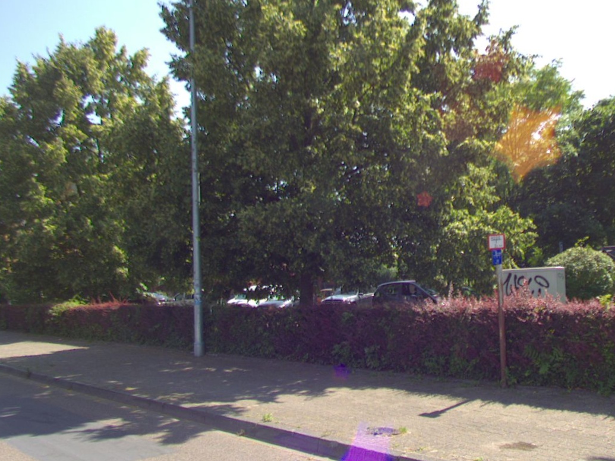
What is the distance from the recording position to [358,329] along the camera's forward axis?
961 centimetres

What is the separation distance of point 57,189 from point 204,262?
34.3 ft

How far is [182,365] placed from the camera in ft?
38.5

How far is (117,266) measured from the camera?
25.0 m

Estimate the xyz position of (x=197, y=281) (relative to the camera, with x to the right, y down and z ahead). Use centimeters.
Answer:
(-283, 130, 1586)

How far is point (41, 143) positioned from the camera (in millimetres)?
24011

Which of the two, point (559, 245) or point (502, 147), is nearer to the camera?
point (502, 147)

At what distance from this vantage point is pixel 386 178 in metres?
10.9

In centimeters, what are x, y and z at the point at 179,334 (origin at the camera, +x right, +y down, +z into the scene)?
(-287, 229, 1371)

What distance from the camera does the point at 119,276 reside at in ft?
67.7

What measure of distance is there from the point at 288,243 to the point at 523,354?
4920mm

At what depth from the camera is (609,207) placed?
62.2 feet

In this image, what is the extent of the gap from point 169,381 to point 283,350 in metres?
2.09

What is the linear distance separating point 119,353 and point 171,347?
1.20 m

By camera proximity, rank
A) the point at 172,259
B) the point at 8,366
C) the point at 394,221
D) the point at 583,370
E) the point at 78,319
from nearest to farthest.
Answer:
the point at 583,370
the point at 394,221
the point at 8,366
the point at 172,259
the point at 78,319

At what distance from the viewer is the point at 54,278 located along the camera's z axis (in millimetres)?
22612

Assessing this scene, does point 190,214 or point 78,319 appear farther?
point 78,319

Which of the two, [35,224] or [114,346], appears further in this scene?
[35,224]

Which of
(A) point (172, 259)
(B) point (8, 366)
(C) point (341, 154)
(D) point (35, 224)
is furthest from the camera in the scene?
(D) point (35, 224)

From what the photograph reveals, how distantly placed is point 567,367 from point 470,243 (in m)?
4.69

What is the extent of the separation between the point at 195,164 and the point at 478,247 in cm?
615

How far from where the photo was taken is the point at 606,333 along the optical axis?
22.0 feet

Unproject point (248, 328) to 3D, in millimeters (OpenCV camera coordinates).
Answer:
(-1134, 1864, 11736)
